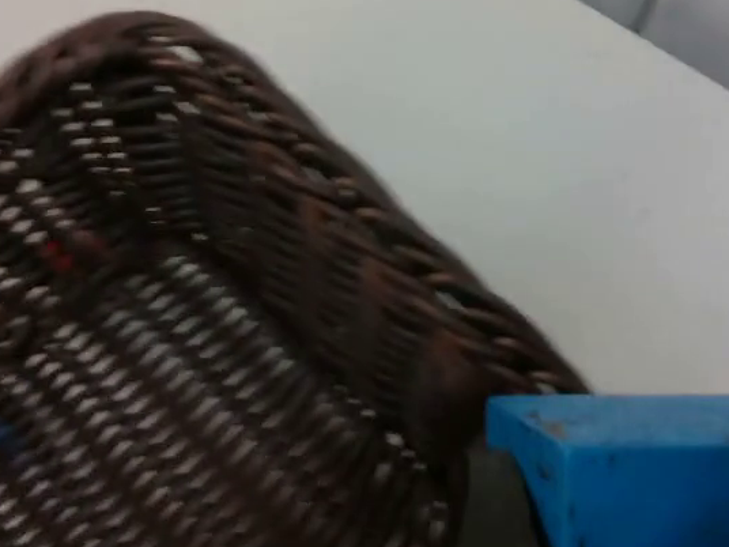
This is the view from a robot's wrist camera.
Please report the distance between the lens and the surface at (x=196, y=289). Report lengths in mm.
436 mm from the camera.
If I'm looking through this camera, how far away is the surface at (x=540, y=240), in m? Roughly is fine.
It's 0.46 m away.
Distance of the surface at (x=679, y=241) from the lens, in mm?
Looks like 470 mm.
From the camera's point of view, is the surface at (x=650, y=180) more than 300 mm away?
yep
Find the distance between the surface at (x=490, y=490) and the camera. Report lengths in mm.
I'd say 99 mm.
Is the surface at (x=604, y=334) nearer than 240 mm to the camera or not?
nope
